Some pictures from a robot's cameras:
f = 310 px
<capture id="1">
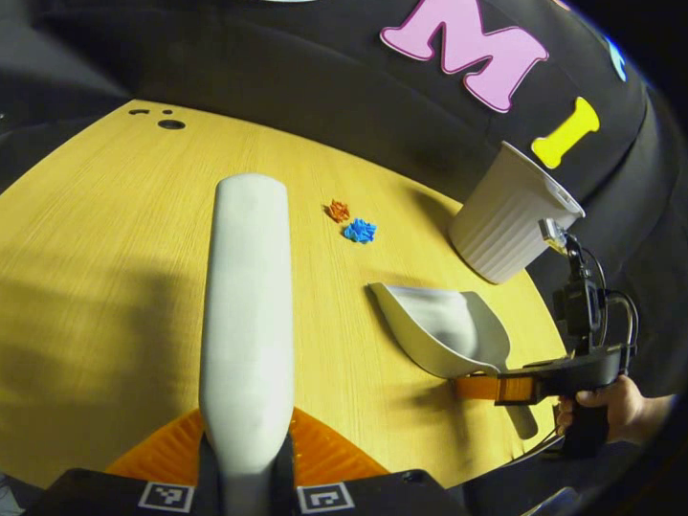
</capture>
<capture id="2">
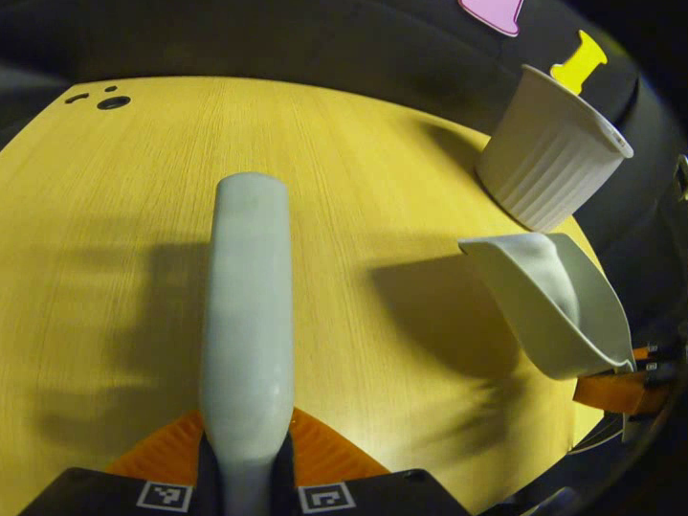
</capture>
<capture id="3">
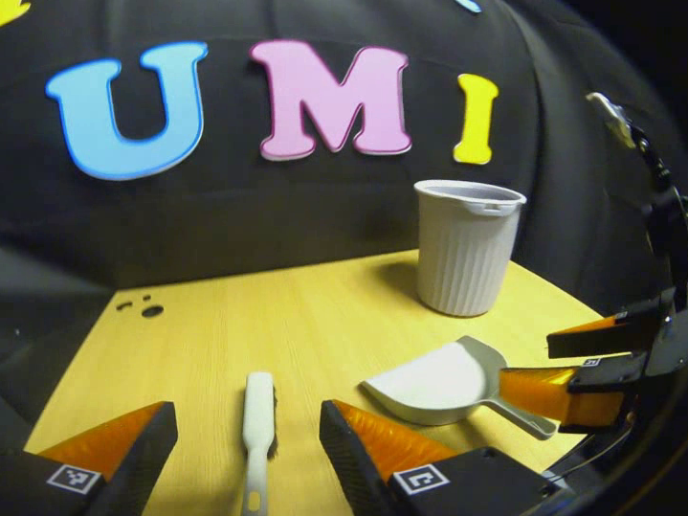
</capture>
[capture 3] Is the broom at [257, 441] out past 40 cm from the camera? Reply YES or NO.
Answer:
NO
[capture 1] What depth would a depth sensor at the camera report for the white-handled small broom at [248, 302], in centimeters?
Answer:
Around 11.0 cm
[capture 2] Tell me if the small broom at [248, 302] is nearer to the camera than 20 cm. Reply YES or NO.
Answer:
YES
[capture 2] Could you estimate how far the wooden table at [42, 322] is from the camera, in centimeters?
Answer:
Around 13.4 cm
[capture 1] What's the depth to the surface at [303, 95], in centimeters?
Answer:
Around 54.3 cm
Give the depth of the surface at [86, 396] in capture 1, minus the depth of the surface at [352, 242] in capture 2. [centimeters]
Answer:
-14.5 cm
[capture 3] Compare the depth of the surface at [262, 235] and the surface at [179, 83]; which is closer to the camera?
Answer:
The surface at [179, 83]
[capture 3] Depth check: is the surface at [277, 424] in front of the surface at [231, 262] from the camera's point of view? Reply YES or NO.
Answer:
YES
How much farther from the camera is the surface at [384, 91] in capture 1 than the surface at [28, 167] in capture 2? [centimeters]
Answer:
34.9 cm
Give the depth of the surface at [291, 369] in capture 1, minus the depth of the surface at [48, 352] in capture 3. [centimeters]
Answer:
-29.0 cm
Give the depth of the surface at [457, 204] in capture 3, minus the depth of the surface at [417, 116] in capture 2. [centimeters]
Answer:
-10.9 cm
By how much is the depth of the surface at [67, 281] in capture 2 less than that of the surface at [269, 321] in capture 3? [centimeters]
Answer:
35.6 cm
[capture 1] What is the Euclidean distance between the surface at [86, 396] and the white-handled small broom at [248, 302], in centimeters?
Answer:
Around 16.3 cm
